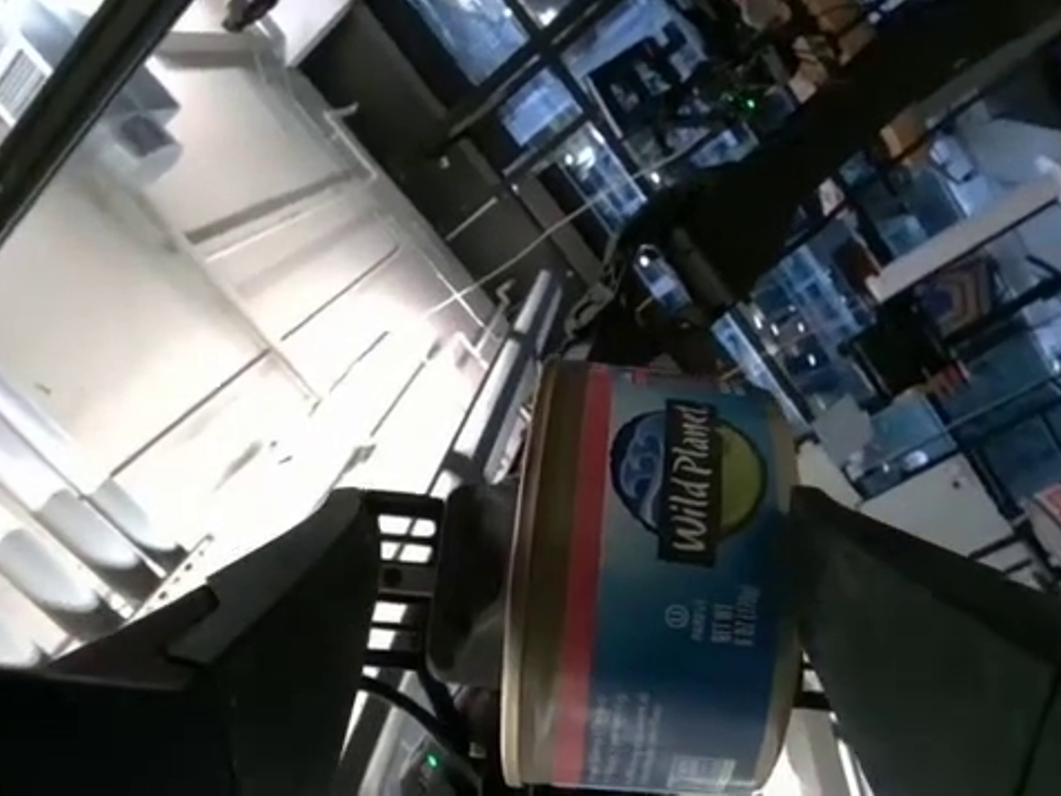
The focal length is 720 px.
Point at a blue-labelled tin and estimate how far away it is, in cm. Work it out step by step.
Position in the image: (650, 630)
Edges: (511, 571), (782, 586)
Size in pixels = sqrt((782 - 511)^2 + (586 - 571)^2) = 271 px
Real size ≈ 3.8 cm
Depth = focal length * real size / size in pixels = 720 * 3.8 / 271 = 10.1 cm
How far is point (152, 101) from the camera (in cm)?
287.8
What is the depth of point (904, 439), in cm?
404.8
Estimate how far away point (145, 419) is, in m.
2.417
